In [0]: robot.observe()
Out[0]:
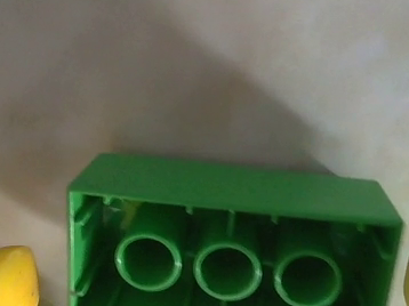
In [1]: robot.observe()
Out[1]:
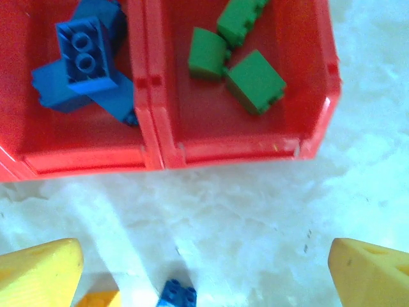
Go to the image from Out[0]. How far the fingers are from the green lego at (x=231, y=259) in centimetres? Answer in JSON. {"value_cm": 0.4}
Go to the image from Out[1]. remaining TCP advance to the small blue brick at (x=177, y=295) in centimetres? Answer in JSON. {"value_cm": 7.0}
